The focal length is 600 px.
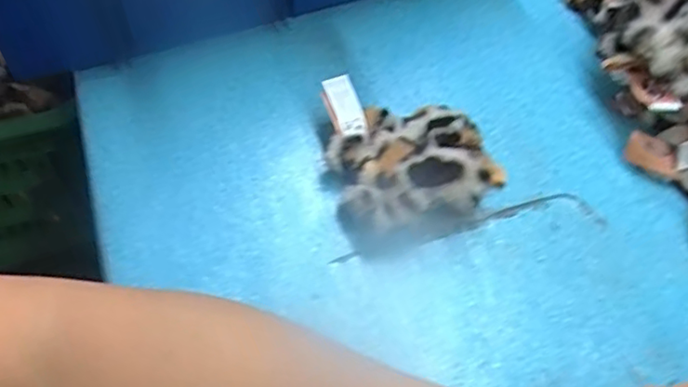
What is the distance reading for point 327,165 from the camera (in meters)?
0.40

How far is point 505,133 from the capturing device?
0.45 metres

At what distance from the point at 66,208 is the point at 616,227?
0.47 m

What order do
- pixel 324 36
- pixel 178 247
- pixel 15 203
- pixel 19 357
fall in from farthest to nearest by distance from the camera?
1. pixel 15 203
2. pixel 324 36
3. pixel 178 247
4. pixel 19 357

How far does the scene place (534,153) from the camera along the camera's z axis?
0.44m

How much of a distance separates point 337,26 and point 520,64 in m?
0.15

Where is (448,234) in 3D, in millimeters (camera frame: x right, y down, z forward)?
(69, 27, 395)

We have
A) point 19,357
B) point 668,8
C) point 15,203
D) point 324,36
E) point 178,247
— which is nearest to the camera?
point 19,357

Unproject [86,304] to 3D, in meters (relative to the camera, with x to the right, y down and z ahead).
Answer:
(-0.101, 0.044, 0.237)

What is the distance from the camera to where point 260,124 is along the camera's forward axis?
437 mm

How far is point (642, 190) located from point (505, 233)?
0.374ft

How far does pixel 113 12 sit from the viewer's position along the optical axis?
0.41 m

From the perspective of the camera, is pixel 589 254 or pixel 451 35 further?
pixel 451 35

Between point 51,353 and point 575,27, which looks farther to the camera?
point 575,27

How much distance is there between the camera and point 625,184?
43.3 cm

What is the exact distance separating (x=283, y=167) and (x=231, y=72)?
9.4 centimetres

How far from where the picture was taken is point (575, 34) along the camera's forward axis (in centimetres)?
52.2

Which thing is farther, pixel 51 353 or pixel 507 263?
pixel 507 263

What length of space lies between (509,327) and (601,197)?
0.13 m

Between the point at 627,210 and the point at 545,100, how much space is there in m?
0.11

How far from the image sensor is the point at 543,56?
0.50 metres

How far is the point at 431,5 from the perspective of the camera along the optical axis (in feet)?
1.72

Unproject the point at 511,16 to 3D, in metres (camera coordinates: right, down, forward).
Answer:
(0.147, -0.155, 0.526)
